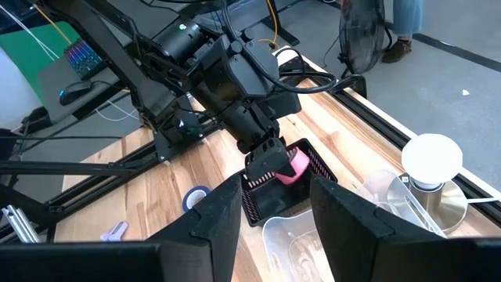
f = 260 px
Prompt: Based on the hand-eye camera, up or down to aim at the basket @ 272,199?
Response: down

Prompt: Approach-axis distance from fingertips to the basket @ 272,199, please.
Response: about 29 cm

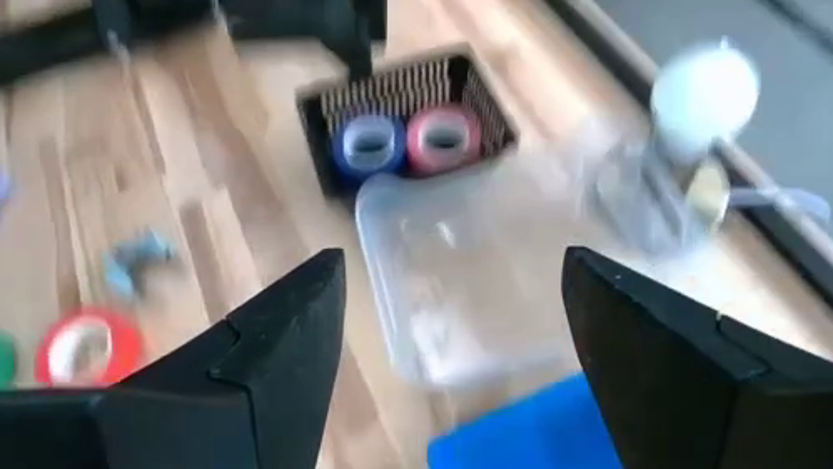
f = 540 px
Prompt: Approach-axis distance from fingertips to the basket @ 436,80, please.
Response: about 38 cm

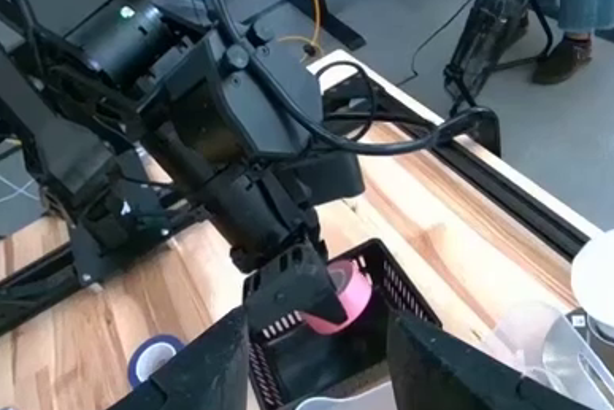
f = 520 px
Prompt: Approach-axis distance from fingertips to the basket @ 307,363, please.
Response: about 30 cm

